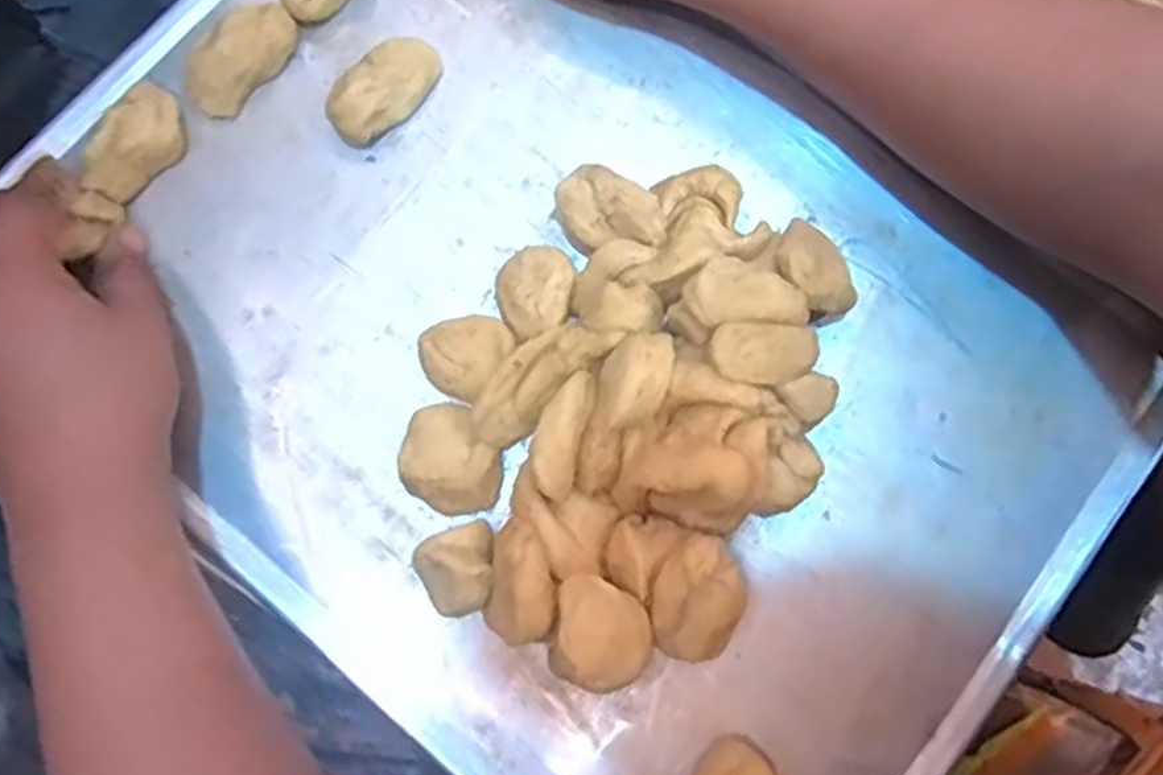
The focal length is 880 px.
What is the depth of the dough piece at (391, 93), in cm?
38.2
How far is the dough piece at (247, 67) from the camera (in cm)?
38.2
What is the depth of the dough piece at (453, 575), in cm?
33.7
